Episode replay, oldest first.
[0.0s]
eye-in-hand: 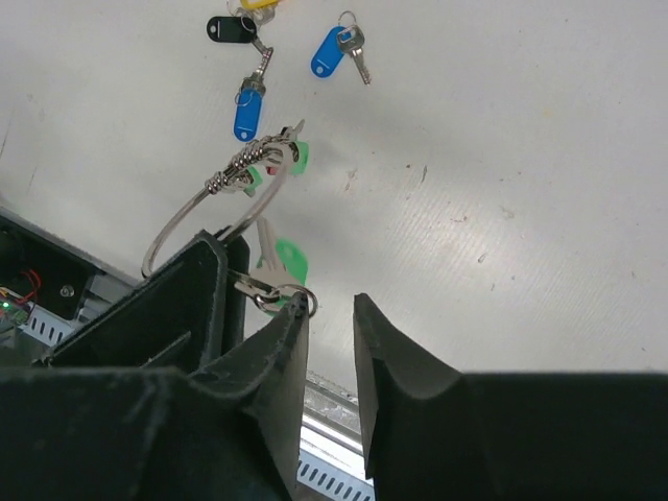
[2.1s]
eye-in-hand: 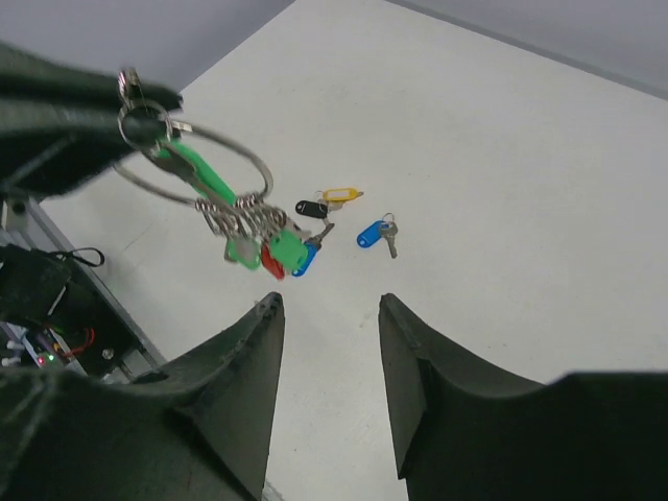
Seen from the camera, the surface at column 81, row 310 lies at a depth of 20.2in.
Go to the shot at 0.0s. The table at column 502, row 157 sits 14.6in from the camera.
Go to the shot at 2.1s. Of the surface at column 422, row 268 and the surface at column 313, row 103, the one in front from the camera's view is the surface at column 422, row 268.
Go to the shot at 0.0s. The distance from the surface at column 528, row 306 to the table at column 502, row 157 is 5.7in.
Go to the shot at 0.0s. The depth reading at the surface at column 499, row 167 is 14.7in.
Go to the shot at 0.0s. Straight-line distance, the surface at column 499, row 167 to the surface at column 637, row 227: 5.4in.
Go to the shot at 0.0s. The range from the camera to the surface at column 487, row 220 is 15.1in.
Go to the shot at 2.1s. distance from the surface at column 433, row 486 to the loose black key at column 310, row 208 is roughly 19.8in
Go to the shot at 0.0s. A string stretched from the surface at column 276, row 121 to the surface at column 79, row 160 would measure 8.4in.
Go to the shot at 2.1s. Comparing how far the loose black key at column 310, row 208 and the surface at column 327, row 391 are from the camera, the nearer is the surface at column 327, row 391.
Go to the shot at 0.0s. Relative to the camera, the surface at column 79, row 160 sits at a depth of 16.5in.
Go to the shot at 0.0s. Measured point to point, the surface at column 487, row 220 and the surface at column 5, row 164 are 19.8in apart.
